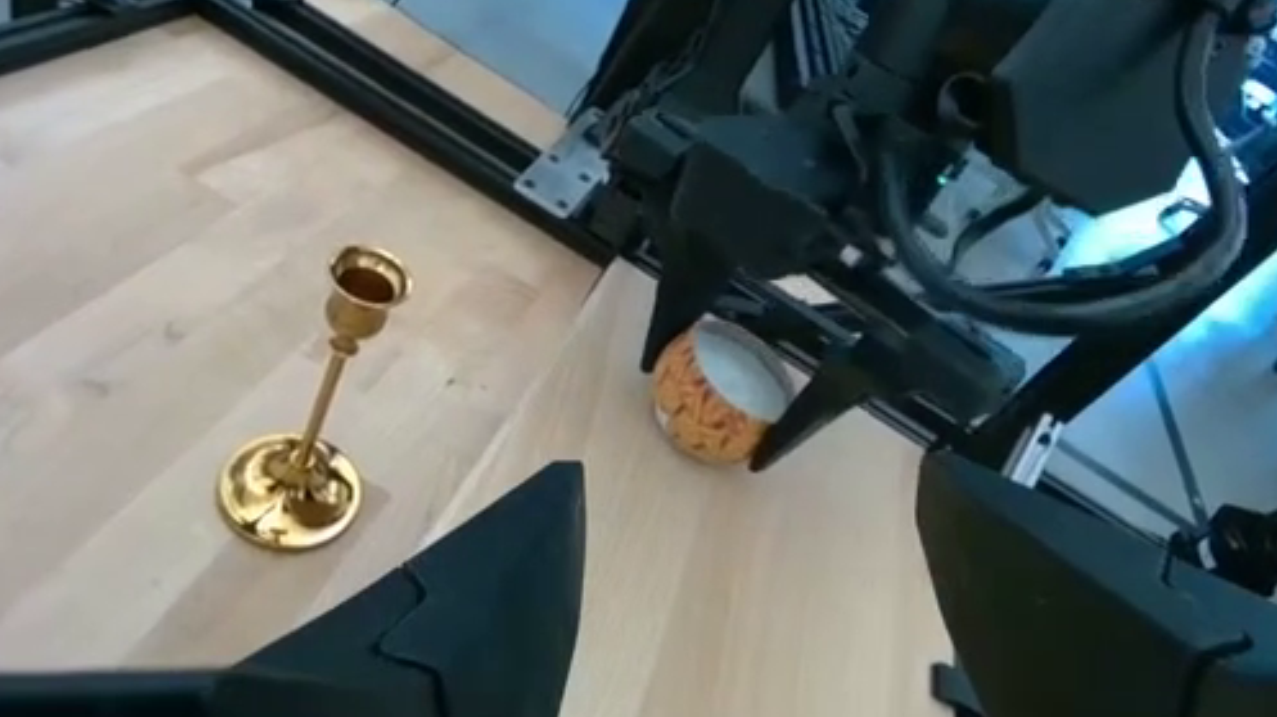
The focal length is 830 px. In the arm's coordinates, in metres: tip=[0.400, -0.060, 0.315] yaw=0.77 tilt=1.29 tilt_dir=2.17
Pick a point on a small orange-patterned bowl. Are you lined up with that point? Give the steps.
Small orange-patterned bowl: pixel (723, 386)
Going straight down, the gripper lands: below the image
Gap right in the image ~ 0.083 m
Gap up in the image ~ 0.184 m
Image right, in the arm's axes = (cos(yaw), sin(yaw)) = (cos(0.77), sin(0.77)) = (0.718, 0.696)
Image up, in the arm's axes = (-sin(yaw), cos(yaw)) = (-0.696, 0.718)
Move = gap right * image right + gap up * image up = 0.083 * (0.718, 0.696) + 0.184 * (-0.696, 0.718) = (-0.068, 0.190) m
Goal = tip + move = (0.400, -0.060) + (-0.068, 0.190) = (0.332, 0.130) m
Distance to move = sqrt((-0.068)**2 + 0.190**2) = 0.202 m
Lined up (within 0.02 m)? 0.202 >= 0.02, so no
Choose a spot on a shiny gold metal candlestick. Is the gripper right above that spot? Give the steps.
Shiny gold metal candlestick: pixel (289, 481)
Going straight down, the gripper lands: below the image
Gap right in the image ~ -0.060 m
Gap up in the image ~ 0.203 m
Image right, in the arm's axes = (cos(yaw), sin(yaw)) = (cos(0.77), sin(0.77)) = (0.718, 0.696)
Image up, in the arm's axes = (-sin(yaw), cos(yaw)) = (-0.696, 0.718)
Move = gap right * image right + gap up * image up = -0.060 * (0.718, 0.696) + 0.203 * (-0.696, 0.718) = (-0.184, 0.104) m
Goal = tip + move = (0.400, -0.060) + (-0.184, 0.104) = (0.216, 0.044) m
Distance to move = sqrt((-0.184)**2 + 0.104**2) = 0.211 m
Lined up (within 0.02 m)? 0.211 >= 0.02, so no
